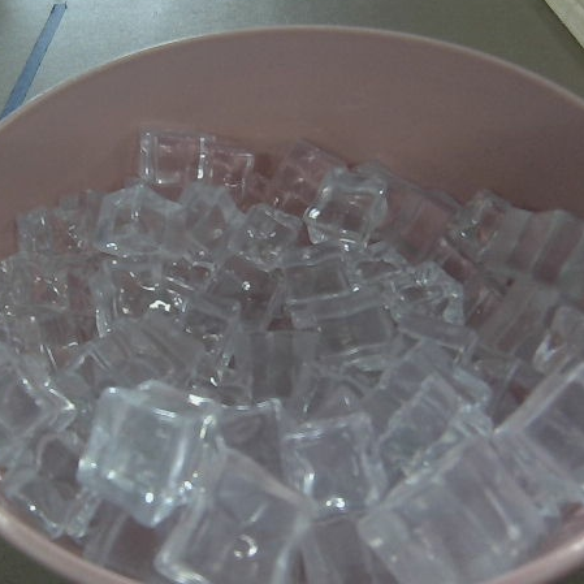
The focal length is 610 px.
Can I get the width of the ice at pixel (148, 448) (cm)? Just the number.
2.8
